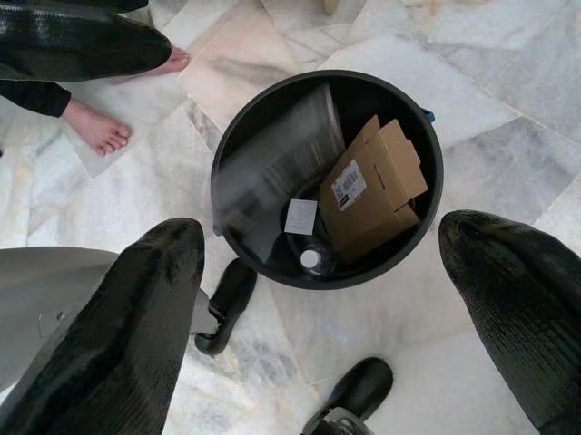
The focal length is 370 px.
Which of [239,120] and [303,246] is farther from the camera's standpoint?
[303,246]

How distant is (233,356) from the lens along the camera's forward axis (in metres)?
0.711

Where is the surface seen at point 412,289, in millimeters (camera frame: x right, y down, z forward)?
(230, 142, 671)

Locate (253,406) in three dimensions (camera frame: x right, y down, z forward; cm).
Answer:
(-6.1, 36.0, 68.0)

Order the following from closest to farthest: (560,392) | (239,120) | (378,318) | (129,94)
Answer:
(560,392) < (239,120) < (378,318) < (129,94)

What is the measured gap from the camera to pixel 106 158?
0.921m

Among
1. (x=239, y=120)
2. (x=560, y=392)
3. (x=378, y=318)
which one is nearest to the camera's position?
(x=560, y=392)

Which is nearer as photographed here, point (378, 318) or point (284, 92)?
point (284, 92)

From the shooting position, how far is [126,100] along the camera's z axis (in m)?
0.961

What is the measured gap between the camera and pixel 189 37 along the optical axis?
0.964 metres

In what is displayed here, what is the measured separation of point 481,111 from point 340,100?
1.210 ft

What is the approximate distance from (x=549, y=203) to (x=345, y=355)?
1.527ft

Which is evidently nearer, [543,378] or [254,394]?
[543,378]

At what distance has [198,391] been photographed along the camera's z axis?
2.327ft

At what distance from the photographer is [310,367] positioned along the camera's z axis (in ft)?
2.216

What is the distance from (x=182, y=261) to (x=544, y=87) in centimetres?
87.1

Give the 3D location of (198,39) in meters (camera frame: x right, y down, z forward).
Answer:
(-0.229, -0.448, 0.955)

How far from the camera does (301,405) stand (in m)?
0.664

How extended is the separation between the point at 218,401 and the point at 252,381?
78mm

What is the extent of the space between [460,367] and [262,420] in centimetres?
36.3

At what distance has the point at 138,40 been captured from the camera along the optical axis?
139 millimetres

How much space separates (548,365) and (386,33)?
0.898 meters

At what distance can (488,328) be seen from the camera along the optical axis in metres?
0.082
